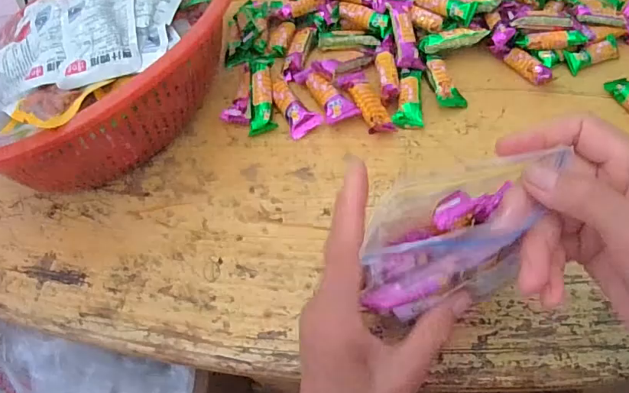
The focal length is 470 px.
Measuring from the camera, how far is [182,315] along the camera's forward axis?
1.193 ft

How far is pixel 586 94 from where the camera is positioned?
1.433 ft

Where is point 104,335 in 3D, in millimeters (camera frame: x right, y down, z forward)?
(-185, 116, 366)

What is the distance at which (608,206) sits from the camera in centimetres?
18.5

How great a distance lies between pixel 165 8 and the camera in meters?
0.41

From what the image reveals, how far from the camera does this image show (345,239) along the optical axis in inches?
9.54

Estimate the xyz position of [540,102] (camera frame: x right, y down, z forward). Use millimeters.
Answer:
(230, -99, 439)

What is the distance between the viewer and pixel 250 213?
412 mm

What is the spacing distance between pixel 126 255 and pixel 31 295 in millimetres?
121

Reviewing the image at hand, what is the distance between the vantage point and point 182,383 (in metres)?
0.41

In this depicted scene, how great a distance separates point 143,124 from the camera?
0.41 meters

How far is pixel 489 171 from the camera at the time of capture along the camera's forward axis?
230 millimetres

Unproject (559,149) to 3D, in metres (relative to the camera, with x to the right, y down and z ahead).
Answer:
(0.126, -0.025, 0.220)
